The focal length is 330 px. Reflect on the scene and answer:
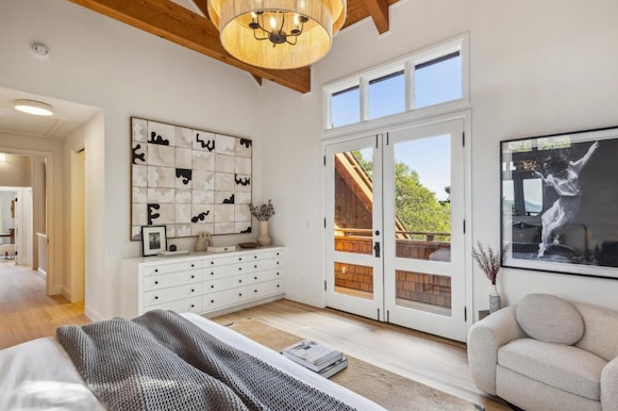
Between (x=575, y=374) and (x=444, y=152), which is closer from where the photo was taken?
(x=575, y=374)

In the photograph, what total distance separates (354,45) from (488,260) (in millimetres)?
2936

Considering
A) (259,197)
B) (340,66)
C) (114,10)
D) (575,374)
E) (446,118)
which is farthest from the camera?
(259,197)

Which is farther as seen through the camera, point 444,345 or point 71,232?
point 71,232

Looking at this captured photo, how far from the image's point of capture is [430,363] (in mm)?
2846

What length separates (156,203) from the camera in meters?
3.95

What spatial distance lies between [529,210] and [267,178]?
3415 millimetres

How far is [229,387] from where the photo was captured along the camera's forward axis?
119cm

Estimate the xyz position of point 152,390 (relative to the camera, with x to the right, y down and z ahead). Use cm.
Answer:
(-55, 65, 113)

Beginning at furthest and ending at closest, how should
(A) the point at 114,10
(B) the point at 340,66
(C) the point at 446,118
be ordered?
(B) the point at 340,66
(C) the point at 446,118
(A) the point at 114,10

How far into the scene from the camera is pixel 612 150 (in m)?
2.50

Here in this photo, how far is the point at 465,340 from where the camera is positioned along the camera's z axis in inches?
127

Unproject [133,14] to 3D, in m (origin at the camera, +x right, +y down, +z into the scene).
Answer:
(-1.57, -1.71, 2.88)

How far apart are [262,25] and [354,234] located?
2.77 meters

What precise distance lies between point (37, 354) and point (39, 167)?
6.06 metres

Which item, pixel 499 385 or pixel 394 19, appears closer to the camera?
pixel 499 385

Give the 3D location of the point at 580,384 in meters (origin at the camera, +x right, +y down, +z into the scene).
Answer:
(1.54, 1.02, 1.90)

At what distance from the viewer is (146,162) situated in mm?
3863

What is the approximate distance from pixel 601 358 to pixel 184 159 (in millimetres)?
4356

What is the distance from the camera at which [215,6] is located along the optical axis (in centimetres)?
178

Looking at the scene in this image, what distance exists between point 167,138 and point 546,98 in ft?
13.0

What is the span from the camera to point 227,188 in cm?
471

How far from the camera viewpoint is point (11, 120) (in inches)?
154
